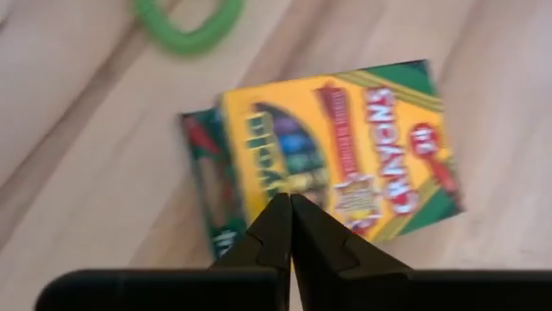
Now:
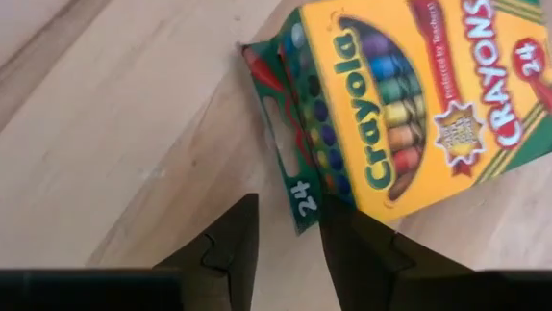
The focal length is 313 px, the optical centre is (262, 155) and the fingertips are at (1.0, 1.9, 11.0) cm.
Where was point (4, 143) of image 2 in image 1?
[28, 224]
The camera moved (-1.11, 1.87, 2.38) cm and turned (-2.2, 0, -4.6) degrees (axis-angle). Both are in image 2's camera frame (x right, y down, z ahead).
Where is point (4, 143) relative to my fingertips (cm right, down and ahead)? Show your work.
Same point in image 1: (28, 224)
Lens distortion: small
Without the rotation = (28, 224) rotated by (2.2, 0, 4.6) degrees = (25, 193)
Disparity in y = 193 − 143 = 50 px
Pixels from centre = 193 − 155 = 38 px
Depth = (focal length × move down − pixels from centre × move ahead) ÷ disparity = (313 × 1.87 − 38 × 2.38) ÷ 50 = (585.31 − 90.44) ÷ 50 = 494.87 ÷ 50 = 9.9 cm
Right of the camera = (x − centre x) × depth ÷ focal length = (4 − 262) × 9.9 ÷ 313 = -8.2 cm
Down from the camera = (y − centre y) × depth ÷ focal length = (143 − 155) × 9.9 ÷ 313 = -0.4 cm
Offset = (right, down, depth) − fingertips = (-8.2, -0.4, 9.9) − (1.0, 1.9, 11.0) = (-9.2, -2.3, -1.1) cm
Is that point where the fingertips would close? no
